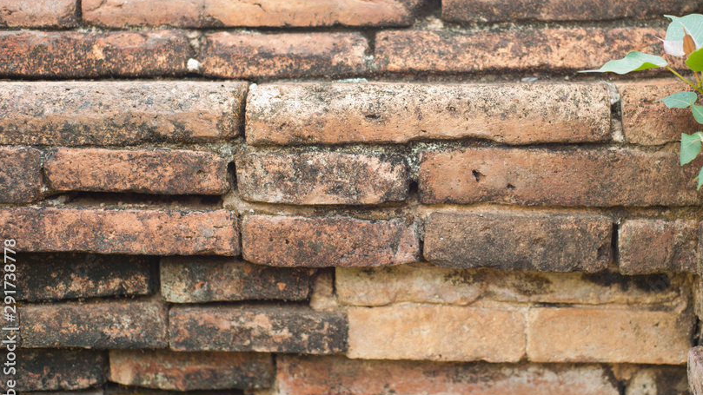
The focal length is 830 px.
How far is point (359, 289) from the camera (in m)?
0.730
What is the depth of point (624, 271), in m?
0.694
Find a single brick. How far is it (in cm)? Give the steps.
Position in the image: (426, 114)
Edges: (248, 114), (608, 111)
Span in pixels = sqrt((608 - 248)^2 + (114 - 111)^2) = 360 px
Real span ≈ 29.8 cm
Depth = focal length * real span / span in pixels = 830 * 29.8 / 360 = 68.7 cm
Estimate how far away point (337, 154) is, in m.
0.693
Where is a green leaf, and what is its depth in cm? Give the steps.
Position in the image: (632, 63)
Edges: (581, 72), (666, 60)
Span in pixels = sqrt((666 - 581)^2 + (72 - 60)^2) = 86 px
Real span ≈ 6.6 cm
Depth = focal length * real span / span in pixels = 830 * 6.6 / 86 = 63.7 cm
